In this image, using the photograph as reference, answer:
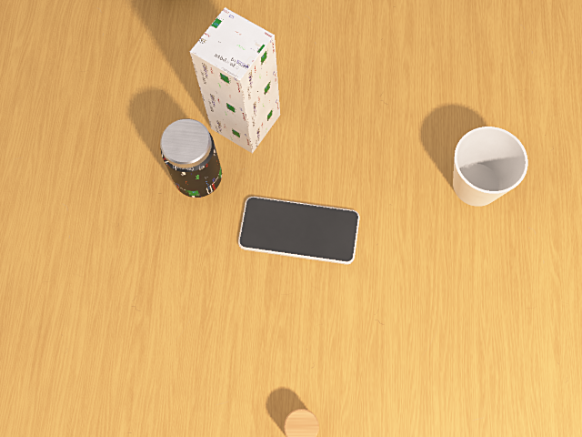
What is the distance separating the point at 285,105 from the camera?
1019mm

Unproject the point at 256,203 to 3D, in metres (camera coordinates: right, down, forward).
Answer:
(-0.045, -0.020, 0.963)

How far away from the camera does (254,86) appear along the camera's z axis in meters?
0.860

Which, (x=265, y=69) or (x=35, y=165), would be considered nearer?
(x=265, y=69)

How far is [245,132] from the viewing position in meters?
0.939

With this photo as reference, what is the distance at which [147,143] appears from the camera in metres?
1.004

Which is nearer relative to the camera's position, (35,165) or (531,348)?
(531,348)

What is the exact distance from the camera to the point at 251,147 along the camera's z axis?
97.6 centimetres

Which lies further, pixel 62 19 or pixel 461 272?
pixel 62 19

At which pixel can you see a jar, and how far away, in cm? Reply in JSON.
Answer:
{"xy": [191, 157], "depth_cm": 87.1}

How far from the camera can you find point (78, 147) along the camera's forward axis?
100.4 cm

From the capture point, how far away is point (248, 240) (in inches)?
37.27

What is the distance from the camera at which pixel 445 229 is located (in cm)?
95.5

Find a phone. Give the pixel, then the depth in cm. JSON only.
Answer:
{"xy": [299, 230], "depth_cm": 95.0}

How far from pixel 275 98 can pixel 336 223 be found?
18.1 cm

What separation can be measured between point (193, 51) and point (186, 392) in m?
0.407

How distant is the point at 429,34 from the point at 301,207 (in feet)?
1.064

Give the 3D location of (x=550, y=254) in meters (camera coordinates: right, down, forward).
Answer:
(0.334, 0.046, 0.941)

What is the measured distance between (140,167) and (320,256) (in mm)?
275
